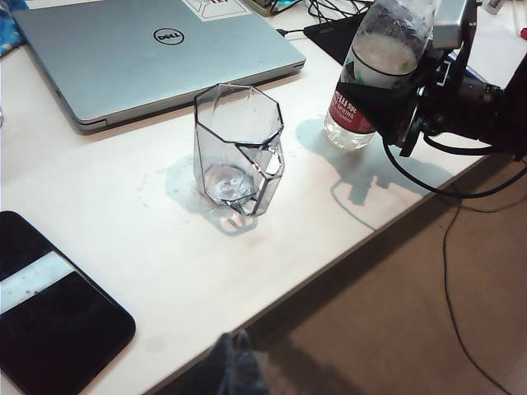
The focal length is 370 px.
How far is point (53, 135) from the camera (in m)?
0.398
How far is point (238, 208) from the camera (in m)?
0.372
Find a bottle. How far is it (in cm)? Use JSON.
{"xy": [381, 49], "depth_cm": 36.2}
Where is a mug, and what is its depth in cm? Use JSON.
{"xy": [236, 147], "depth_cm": 30.3}
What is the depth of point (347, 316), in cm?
119.4
